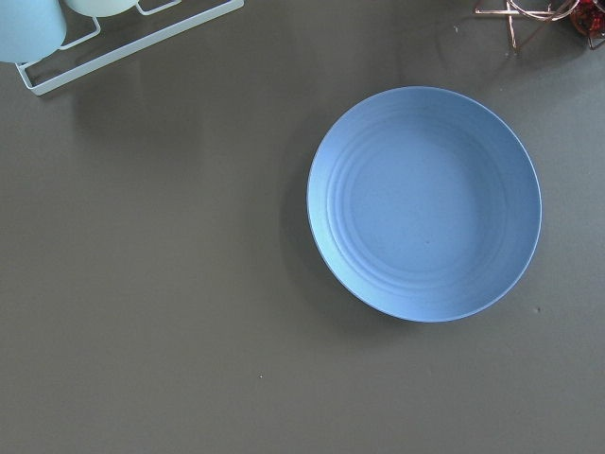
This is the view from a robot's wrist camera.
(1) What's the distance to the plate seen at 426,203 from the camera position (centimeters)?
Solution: The plate seen at 426,203 sits about 43.8 cm away.
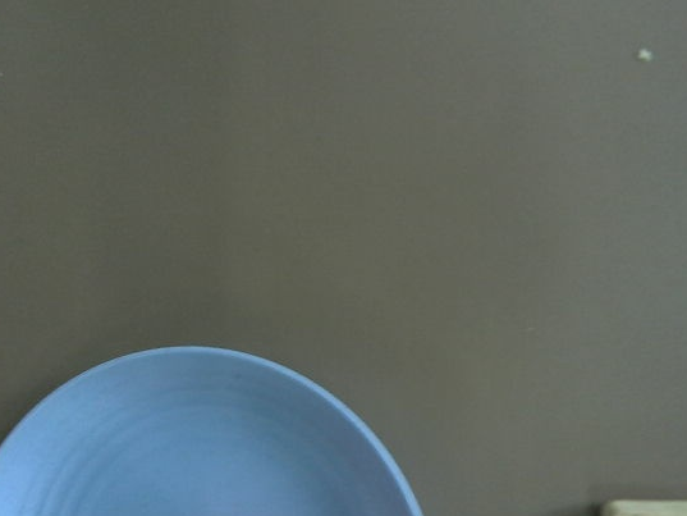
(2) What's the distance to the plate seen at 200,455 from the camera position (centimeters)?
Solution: The plate seen at 200,455 sits about 31.7 cm away.
